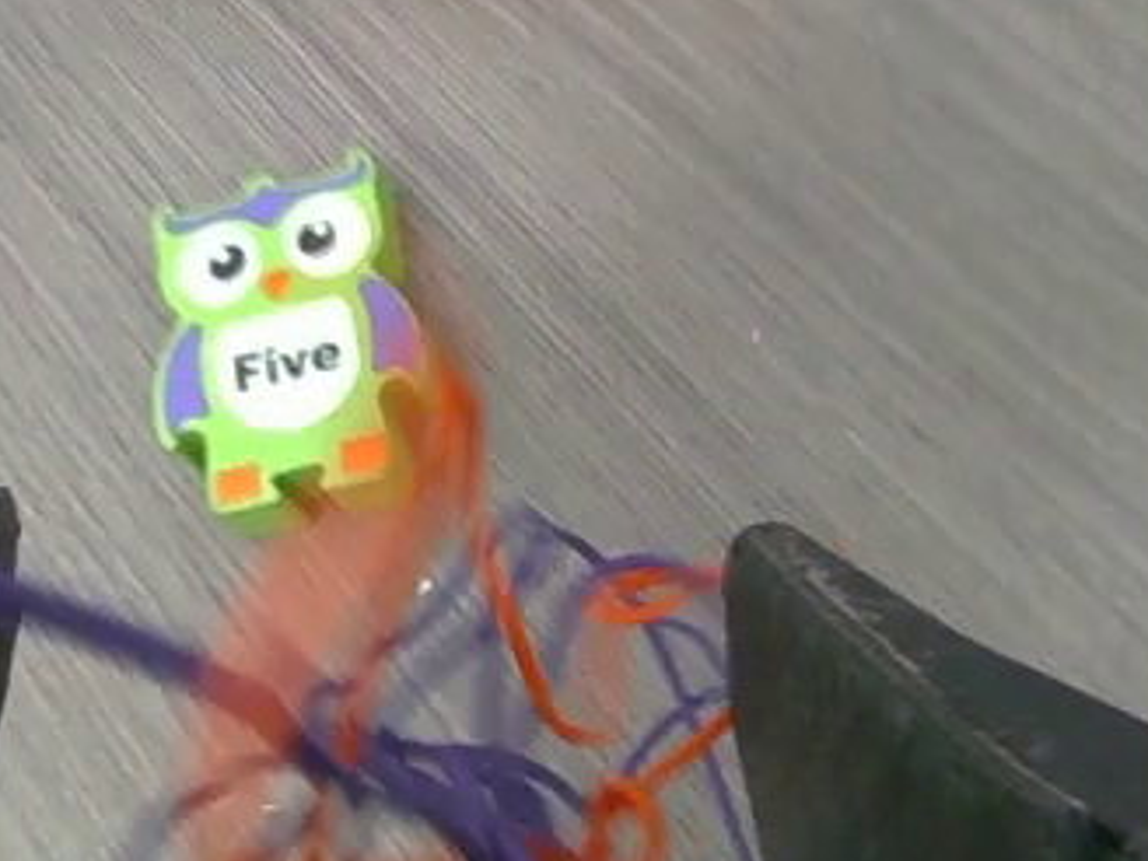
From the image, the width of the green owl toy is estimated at 0.051 m.
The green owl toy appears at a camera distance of 0.291 m.
